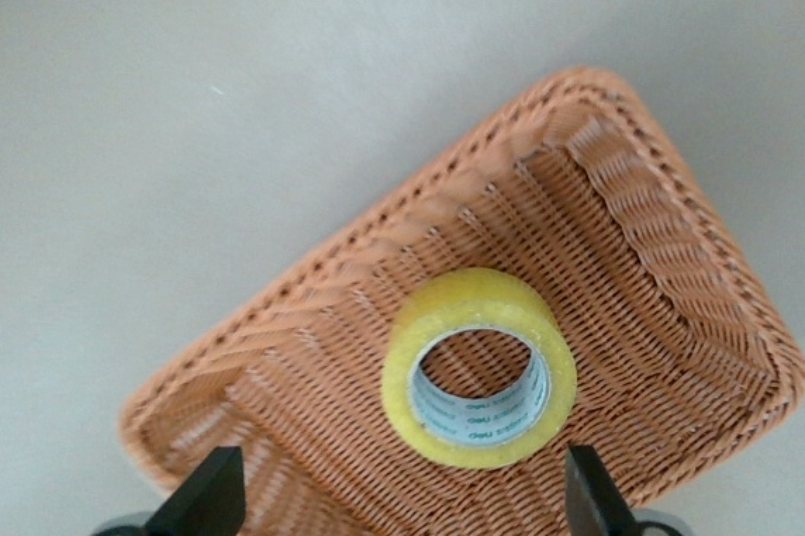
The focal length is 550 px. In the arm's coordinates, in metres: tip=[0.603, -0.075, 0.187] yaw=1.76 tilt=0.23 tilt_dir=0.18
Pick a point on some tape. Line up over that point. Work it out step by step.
Tape: pixel (465, 300)
Where the gripper would land: (424, 257)
Offset right in the image: about 0.023 m
Offset up in the image: about -0.008 m
Image right, in the arm's axes = (cos(yaw), sin(yaw)) = (cos(1.76), sin(1.76)) = (-0.188, 0.982)
Image up, in the arm's axes = (-sin(yaw), cos(yaw)) = (-0.982, -0.188)
Move = offset right * image right + offset up * image up = 0.023 * (-0.188, 0.982) + (-0.008) * (-0.982, -0.188) = (0.004, 0.024) m
Goal = tip + move = (0.603, -0.075) + (0.004, 0.024) = (0.607, -0.051) m
Distance to move = sqrt(0.004^2 + 0.024^2) = 0.024 m
Lined up already (within 0.02 m)? 0.024 >= 0.02, so no
